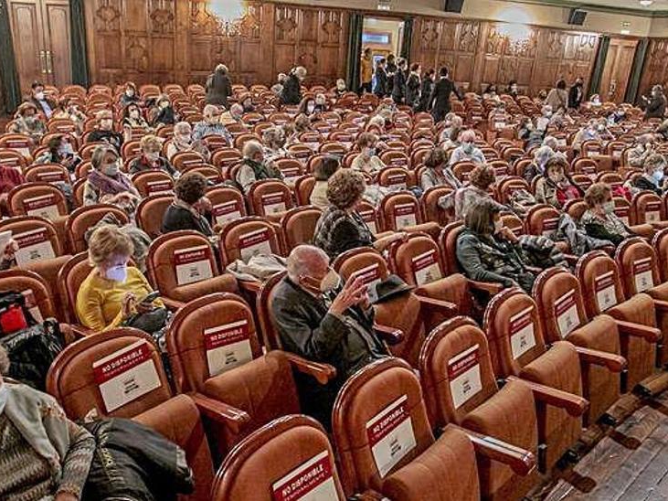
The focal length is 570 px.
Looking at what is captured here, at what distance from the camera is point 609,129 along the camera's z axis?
11.0 m

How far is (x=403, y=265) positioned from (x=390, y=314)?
1.66 feet

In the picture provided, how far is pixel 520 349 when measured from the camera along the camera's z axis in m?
2.68

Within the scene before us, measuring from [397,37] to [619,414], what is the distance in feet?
47.2

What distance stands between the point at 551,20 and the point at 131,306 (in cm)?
1693

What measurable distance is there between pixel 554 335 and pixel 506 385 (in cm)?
70

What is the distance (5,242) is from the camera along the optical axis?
9.08ft

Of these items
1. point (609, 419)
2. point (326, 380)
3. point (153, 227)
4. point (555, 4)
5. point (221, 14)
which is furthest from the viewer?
point (555, 4)

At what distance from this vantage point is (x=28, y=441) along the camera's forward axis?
5.20 feet

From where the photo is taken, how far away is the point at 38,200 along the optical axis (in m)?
4.39

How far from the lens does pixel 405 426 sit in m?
1.99

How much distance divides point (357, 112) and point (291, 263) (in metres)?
8.24

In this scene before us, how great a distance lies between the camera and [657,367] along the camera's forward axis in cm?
353

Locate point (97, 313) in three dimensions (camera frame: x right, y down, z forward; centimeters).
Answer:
(-109, 29, 263)

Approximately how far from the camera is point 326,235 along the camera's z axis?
141 inches

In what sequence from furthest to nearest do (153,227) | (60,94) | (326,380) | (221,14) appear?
(221,14) → (60,94) → (153,227) → (326,380)

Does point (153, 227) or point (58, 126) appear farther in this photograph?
point (58, 126)

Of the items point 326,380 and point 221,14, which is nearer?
point 326,380

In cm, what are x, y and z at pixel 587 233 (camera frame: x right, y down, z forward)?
(193, -13, 438)

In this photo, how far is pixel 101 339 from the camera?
6.85 ft

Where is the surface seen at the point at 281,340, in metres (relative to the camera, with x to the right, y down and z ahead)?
(-0.23, 0.40, 2.57)

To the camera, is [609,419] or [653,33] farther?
[653,33]

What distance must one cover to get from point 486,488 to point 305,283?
109cm
